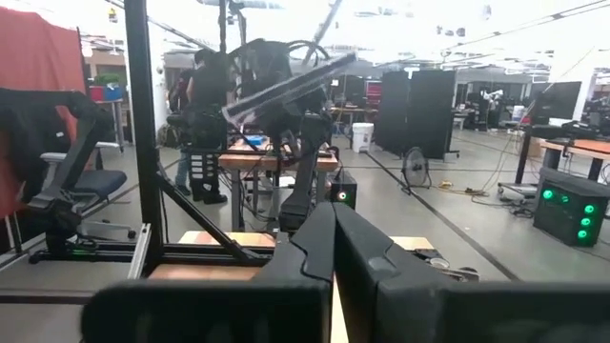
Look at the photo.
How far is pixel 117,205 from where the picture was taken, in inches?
Approximately 129.1 in.
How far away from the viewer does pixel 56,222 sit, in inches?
29.3 in or so.
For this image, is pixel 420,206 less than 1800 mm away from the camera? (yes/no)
No
